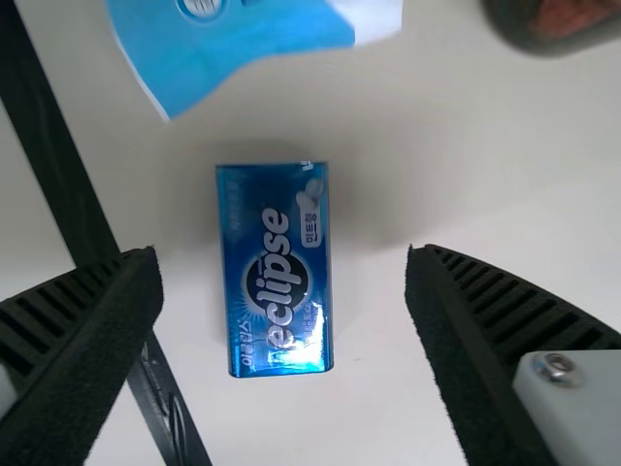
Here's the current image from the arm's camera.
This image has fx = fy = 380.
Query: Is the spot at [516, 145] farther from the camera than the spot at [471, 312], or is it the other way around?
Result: the spot at [516, 145]
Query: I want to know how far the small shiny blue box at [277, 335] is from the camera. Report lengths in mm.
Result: 138 mm
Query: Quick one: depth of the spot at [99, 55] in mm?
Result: 138 mm
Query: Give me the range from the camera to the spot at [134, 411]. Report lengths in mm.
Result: 158 mm
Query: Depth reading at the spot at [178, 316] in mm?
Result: 154 mm
